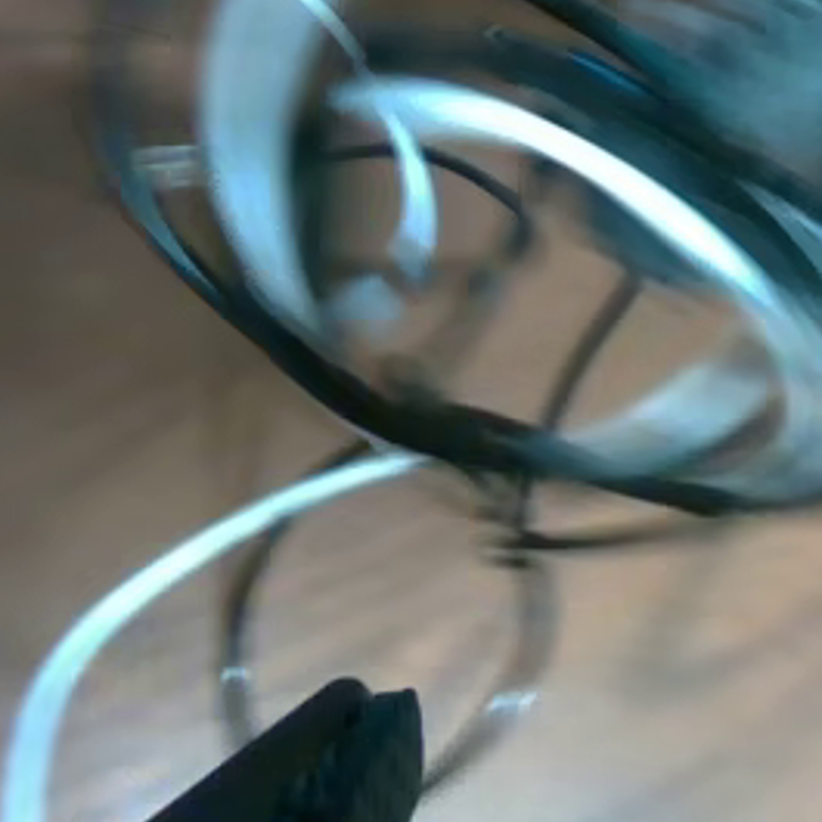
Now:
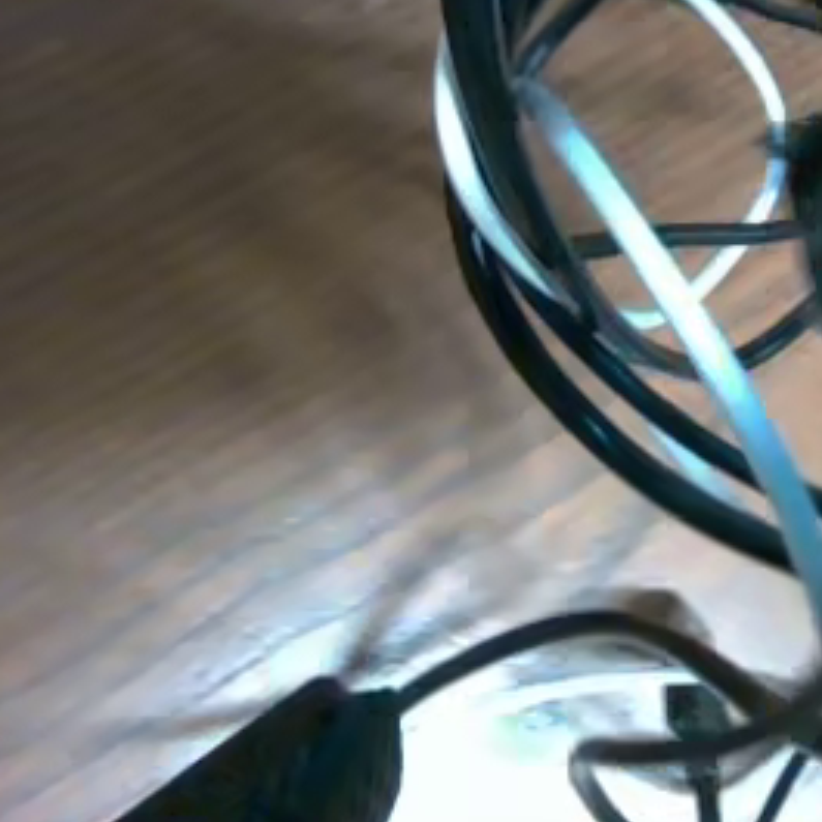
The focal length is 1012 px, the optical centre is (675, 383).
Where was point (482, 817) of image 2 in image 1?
out of view
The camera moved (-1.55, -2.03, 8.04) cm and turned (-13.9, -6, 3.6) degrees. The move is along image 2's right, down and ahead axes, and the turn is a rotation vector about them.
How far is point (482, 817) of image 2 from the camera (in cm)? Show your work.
In image 1: out of view, so can't triangulate
Depth by eye ~ 20.3 cm
